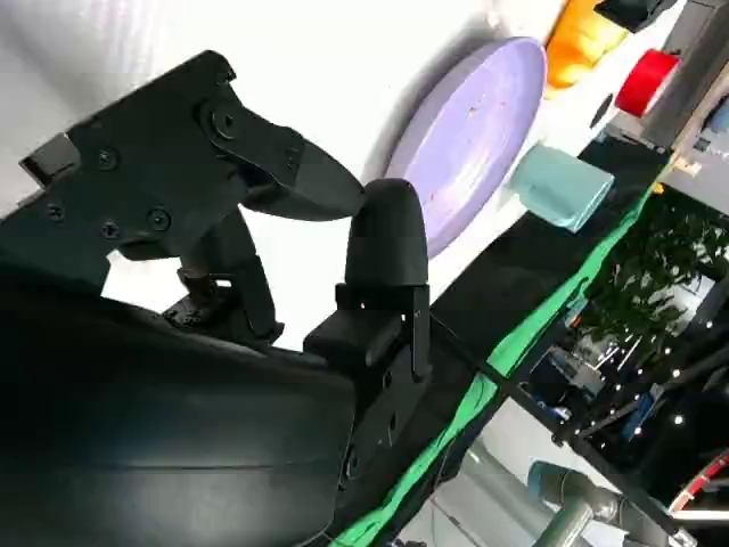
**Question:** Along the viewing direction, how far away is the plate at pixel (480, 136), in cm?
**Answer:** 37.7

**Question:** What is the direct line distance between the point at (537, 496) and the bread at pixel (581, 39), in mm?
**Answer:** 1397

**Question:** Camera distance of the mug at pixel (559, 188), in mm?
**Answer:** 512

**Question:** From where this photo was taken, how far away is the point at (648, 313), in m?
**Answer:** 3.961

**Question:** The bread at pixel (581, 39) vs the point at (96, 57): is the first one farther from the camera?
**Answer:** Yep

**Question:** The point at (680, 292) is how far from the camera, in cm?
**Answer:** 398.4

